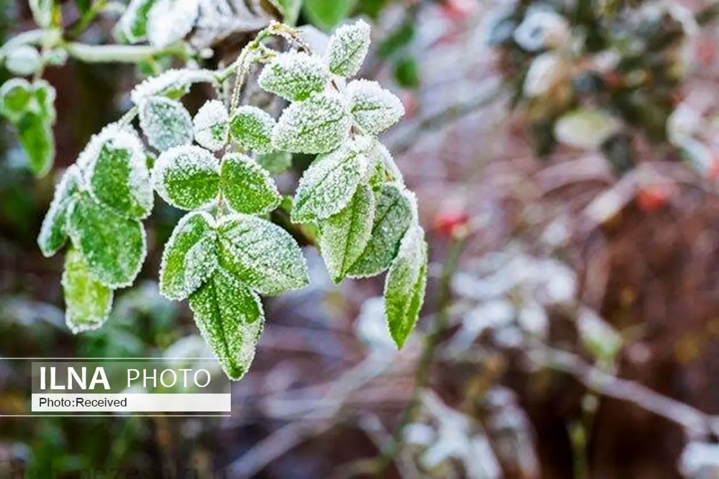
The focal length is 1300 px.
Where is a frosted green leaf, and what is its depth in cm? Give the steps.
Location: (405, 285)
Edge pixels: (396, 345), (416, 225)
Span in the image = sqrt((416 - 396)**2 + (345 - 225)**2) = 122 px
True span ~ 3.2 cm
Distance from the camera = focal length * true span / span in the image = 1300 * 3.2 / 122 = 34.1 cm
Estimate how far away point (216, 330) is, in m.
0.325
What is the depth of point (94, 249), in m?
0.367
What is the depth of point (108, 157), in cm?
36.5
